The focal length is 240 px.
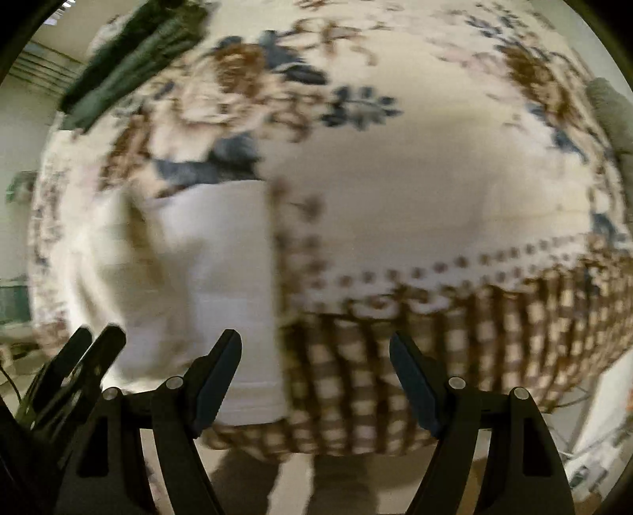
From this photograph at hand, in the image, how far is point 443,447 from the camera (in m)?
0.044

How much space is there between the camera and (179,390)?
0.068 metres

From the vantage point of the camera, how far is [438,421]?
59 mm

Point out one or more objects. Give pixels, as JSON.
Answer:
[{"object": "pants", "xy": [198, 277]}]

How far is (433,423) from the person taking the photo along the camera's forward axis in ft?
0.202
